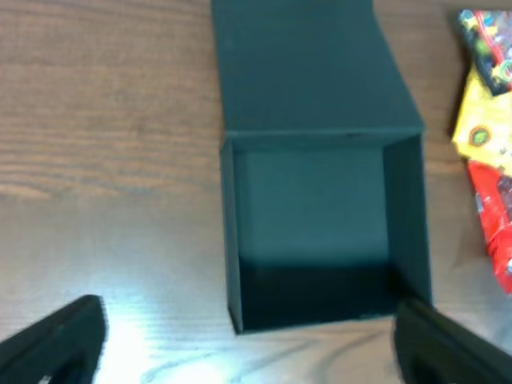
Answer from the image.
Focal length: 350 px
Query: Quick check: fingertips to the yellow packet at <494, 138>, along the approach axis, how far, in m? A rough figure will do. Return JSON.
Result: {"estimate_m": 0.33}
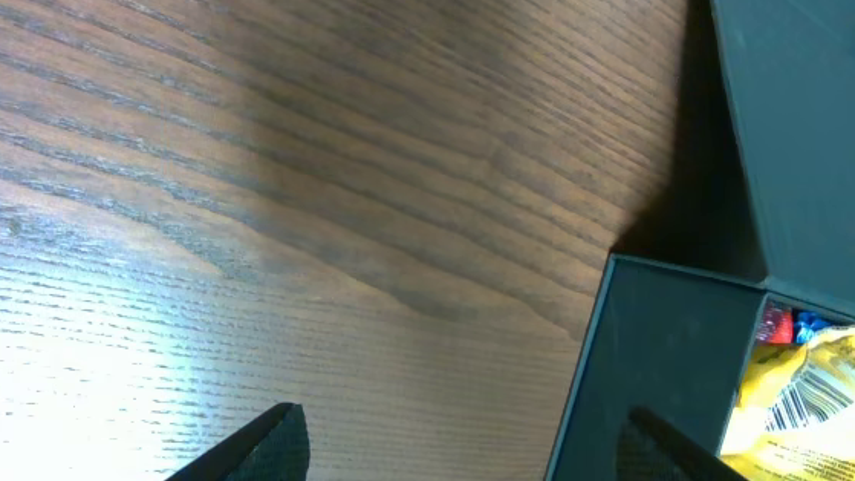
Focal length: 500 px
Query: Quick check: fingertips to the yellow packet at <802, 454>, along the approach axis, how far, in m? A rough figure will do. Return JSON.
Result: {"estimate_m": 0.09}
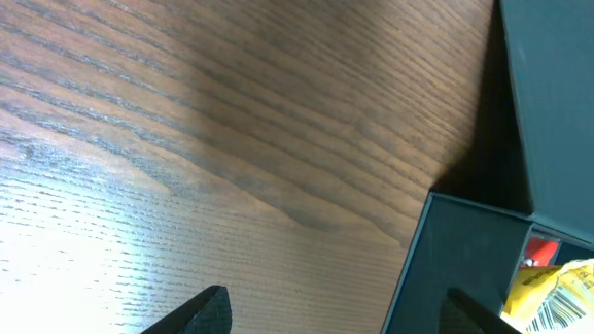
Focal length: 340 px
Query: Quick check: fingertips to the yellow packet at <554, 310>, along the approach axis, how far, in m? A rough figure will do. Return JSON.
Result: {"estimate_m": 0.08}
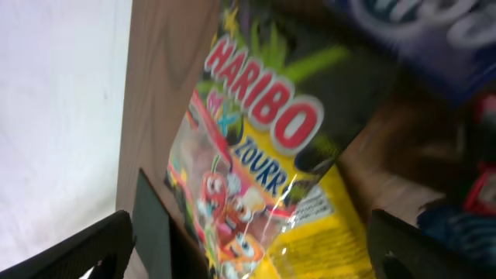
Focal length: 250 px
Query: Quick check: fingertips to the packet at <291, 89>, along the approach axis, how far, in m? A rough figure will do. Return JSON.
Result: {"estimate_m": 0.03}
